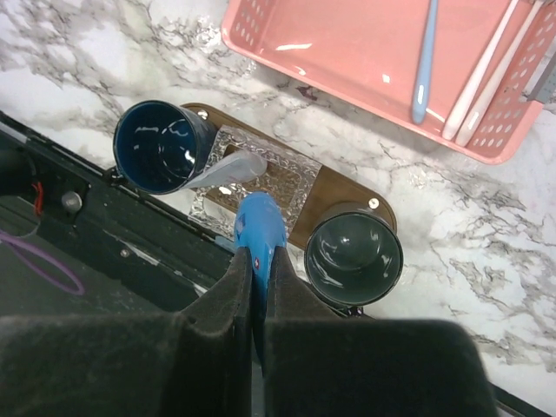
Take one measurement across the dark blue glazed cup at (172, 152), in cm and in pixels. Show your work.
Actual span ≈ 9.3 cm
Endpoints: (115, 131), (205, 164)
Span in the image = √((205 - 115)² + (164 - 131)²) = 96 px
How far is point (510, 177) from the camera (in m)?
0.385
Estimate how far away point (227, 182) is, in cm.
28.2
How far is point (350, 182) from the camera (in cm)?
38.8
